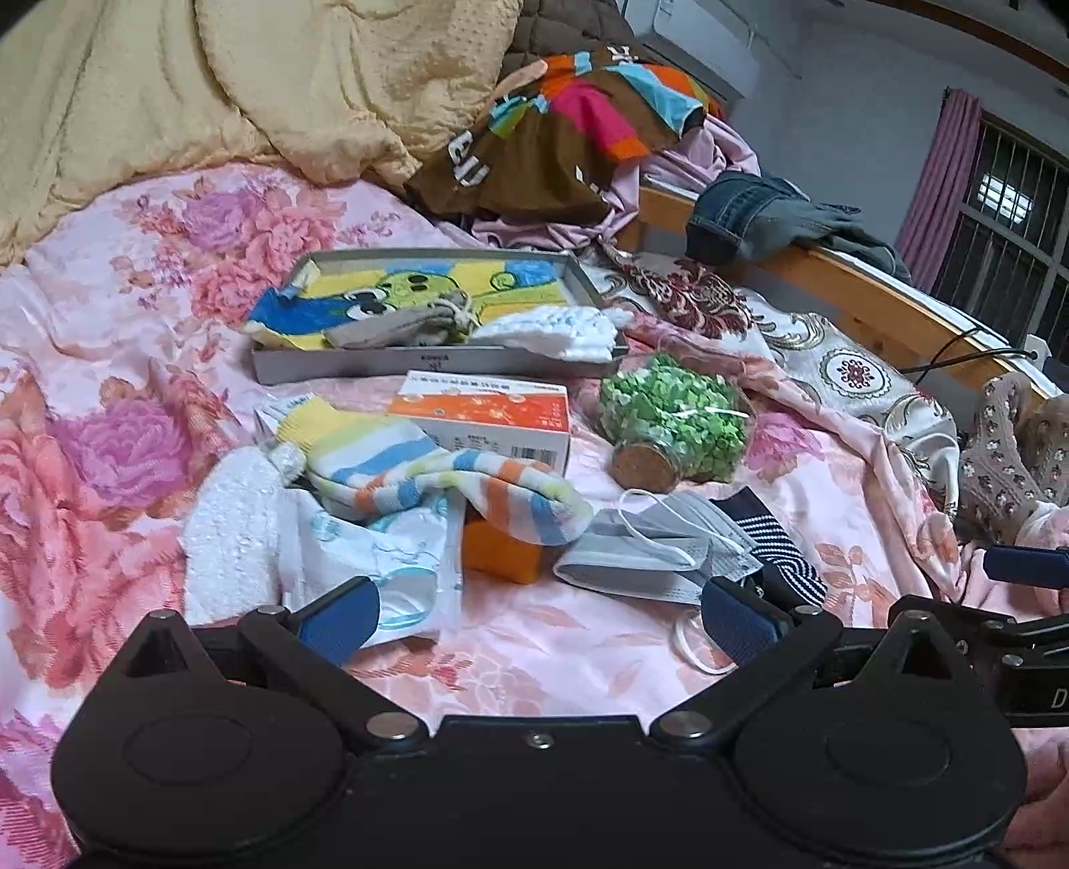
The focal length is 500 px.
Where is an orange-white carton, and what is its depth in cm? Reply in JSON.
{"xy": [487, 418], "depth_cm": 33.7}
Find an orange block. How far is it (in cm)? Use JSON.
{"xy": [501, 554], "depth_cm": 26.7}
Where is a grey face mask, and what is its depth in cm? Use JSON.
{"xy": [652, 547], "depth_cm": 25.2}
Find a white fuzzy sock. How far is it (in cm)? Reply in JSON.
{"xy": [230, 535], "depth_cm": 20.1}
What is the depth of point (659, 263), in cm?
62.1
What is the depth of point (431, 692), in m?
0.19
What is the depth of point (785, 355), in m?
0.49
